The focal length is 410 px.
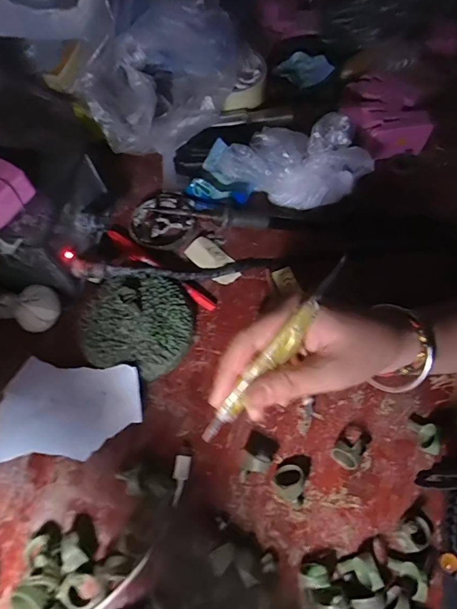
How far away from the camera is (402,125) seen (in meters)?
0.456

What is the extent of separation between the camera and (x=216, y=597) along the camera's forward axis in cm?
28.8

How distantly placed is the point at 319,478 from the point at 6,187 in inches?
13.78

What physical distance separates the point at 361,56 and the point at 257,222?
294mm

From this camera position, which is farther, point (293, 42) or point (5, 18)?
point (293, 42)

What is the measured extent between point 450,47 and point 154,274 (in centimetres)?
53.2

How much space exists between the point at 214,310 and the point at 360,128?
270mm

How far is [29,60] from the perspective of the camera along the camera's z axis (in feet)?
1.446

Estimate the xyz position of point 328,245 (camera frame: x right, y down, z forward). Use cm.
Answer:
(10.7, -6.4, 44.2)

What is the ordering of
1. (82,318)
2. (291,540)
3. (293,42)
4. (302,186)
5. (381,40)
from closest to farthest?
(291,540)
(82,318)
(302,186)
(381,40)
(293,42)

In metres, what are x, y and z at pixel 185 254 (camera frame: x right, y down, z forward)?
(-0.046, -0.053, 0.432)

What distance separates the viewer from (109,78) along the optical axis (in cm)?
46.3

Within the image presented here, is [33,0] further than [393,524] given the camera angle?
Yes

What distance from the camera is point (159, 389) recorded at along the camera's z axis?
0.372m

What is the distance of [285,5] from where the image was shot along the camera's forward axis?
1.806 ft

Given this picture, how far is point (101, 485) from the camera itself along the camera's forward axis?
339mm

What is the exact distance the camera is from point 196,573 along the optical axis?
0.293 metres

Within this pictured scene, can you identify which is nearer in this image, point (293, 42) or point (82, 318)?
point (82, 318)

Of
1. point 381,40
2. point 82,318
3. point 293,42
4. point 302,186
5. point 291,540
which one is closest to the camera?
point 291,540

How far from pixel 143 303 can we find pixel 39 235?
0.105 m

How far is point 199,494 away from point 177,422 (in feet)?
0.200

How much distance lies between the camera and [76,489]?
0.337 m

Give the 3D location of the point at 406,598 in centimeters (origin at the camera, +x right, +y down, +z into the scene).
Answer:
(12.4, 20.6, 28.8)
